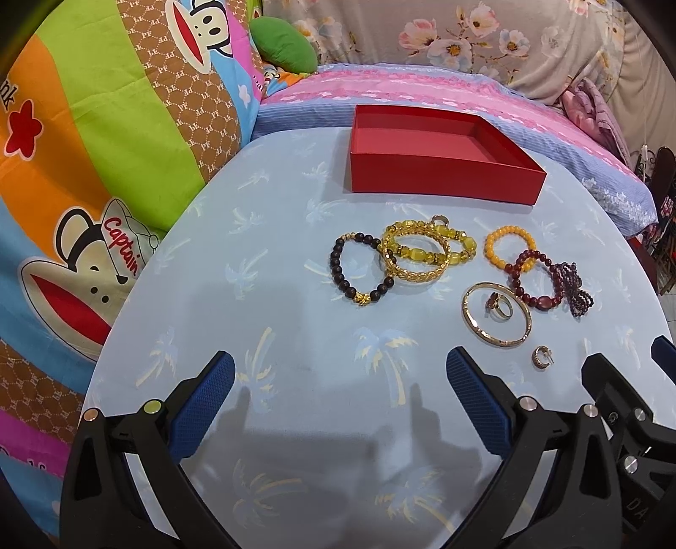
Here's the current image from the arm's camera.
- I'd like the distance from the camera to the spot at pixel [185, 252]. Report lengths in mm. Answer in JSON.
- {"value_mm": 238}
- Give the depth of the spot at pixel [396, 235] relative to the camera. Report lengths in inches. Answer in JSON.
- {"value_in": 9.1}
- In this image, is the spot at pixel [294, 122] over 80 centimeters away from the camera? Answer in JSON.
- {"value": false}
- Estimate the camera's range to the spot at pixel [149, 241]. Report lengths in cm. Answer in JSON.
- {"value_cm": 28.3}
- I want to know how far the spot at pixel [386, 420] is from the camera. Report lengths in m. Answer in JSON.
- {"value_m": 0.134}
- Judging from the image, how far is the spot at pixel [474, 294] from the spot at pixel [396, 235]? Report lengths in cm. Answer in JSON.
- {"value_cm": 8.8}
